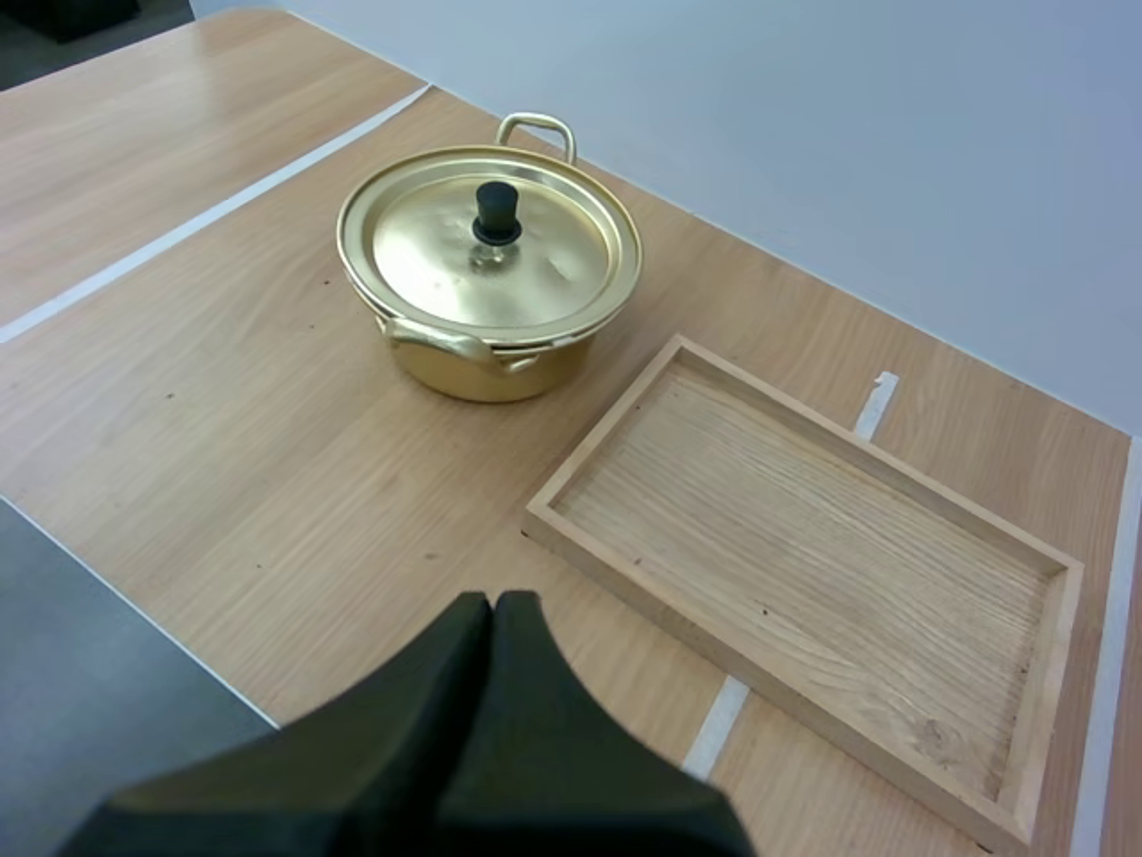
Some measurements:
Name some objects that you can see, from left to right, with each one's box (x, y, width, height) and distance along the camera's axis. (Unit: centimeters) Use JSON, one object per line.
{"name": "gold metal pot", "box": [337, 114, 305, 288], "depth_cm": 36.8}
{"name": "wooden tray", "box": [525, 337, 556, 516], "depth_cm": 35.1}

